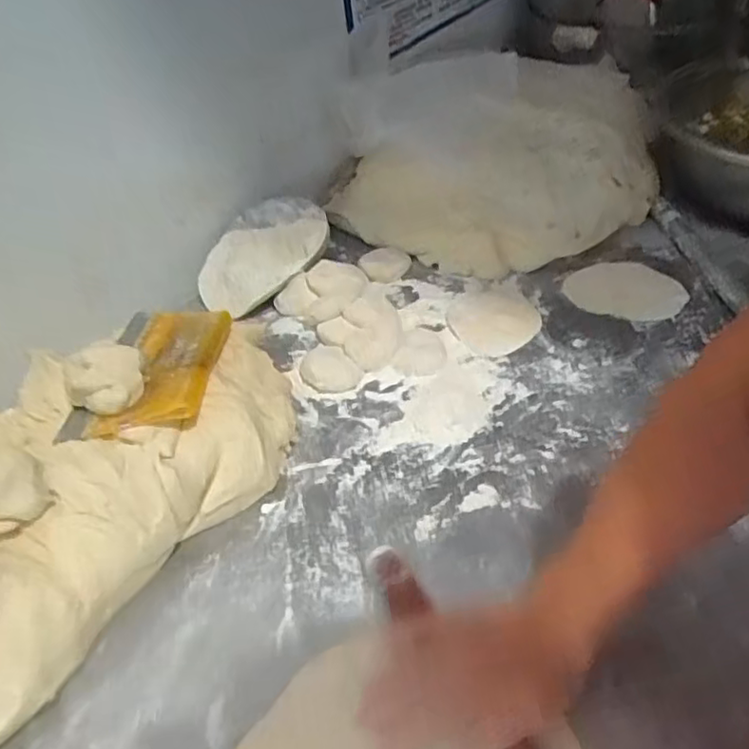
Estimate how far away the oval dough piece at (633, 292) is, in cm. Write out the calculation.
Opposite edges: (566, 277), (686, 303)
True size ≈ 15.7 cm
Apparent size = sqrt((686 - 566)^2 + (303 - 277)^2) = 123 px
Focal length ≈ 640 px
Distance from the camera = focal length * true size / apparent size = 640 * 15.7 / 123 = 81.7 cm
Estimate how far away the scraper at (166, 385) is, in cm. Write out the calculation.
Opposite edges: (55, 443), (230, 316)
True size ≈ 21.1 cm
Apparent size = sqrt((230 - 55)^2 + (443 - 316)^2) = 216 px
Distance from the camera = focal length * true size / apparent size = 640 * 21.1 / 216 = 62.5 cm
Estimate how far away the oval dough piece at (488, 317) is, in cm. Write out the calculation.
Opposite edges: (446, 321), (542, 321)
True size ≈ 11.4 cm
Apparent size = 542 - 446 = 96 px
Distance from the camera = focal length * true size / apparent size = 640 * 11.4 / 96 = 76.0 cm
